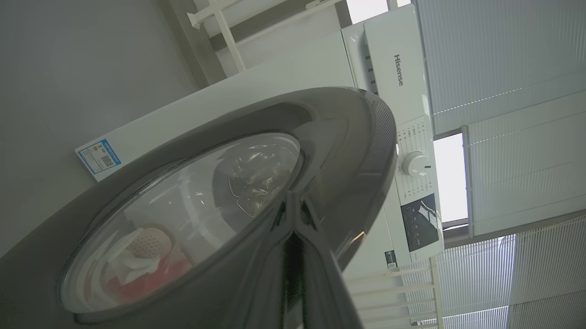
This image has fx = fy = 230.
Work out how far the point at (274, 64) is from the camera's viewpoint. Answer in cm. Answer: 39.7
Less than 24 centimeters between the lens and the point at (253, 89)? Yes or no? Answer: No.
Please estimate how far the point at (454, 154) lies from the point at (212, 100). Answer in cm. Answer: 147.8
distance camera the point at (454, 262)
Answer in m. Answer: 1.677
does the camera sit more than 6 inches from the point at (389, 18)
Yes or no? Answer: Yes.
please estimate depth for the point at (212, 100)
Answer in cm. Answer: 41.5
